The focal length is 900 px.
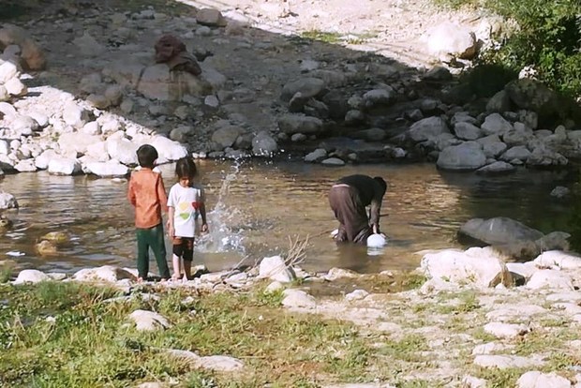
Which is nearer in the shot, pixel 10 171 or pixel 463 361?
pixel 463 361

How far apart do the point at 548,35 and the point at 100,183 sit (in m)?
10.1

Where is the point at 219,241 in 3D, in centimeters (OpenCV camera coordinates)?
(-82, 55, 1035)

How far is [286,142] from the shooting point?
17.6 meters

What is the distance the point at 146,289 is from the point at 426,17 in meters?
19.7

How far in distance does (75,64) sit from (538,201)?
36.6 ft

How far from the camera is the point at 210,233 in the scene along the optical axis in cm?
1055

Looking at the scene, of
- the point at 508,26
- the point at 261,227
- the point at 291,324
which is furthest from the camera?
the point at 508,26

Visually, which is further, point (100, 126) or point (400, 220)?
point (100, 126)

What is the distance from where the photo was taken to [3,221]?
11.2m

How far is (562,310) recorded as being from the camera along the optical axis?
227 inches

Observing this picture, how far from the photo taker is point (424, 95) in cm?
2003

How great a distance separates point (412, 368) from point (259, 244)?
583 centimetres

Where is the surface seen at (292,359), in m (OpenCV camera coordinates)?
(0.01, 0.88, 4.76)

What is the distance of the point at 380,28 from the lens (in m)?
24.2

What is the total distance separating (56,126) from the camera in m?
17.1

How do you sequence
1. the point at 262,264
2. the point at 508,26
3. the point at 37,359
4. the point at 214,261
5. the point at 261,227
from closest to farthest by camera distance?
the point at 37,359 → the point at 262,264 → the point at 214,261 → the point at 261,227 → the point at 508,26

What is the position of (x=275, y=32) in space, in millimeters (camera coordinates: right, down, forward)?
(-402, -4207, 23375)

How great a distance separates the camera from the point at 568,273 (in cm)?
730

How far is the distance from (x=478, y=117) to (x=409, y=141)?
1.76m

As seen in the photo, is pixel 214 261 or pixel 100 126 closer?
pixel 214 261

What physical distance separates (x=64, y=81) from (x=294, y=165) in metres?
5.82

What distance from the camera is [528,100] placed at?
60.2 ft
